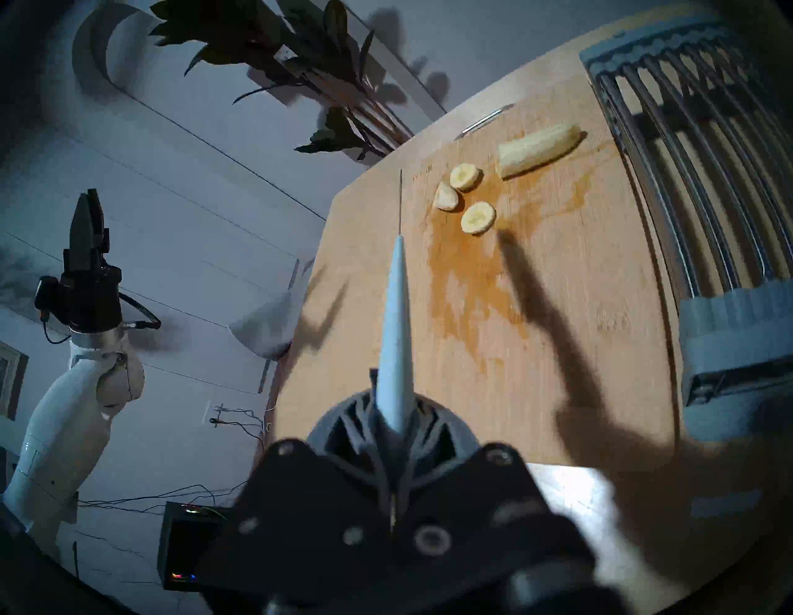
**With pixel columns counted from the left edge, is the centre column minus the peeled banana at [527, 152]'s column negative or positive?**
negative

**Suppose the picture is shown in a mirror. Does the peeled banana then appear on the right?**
no

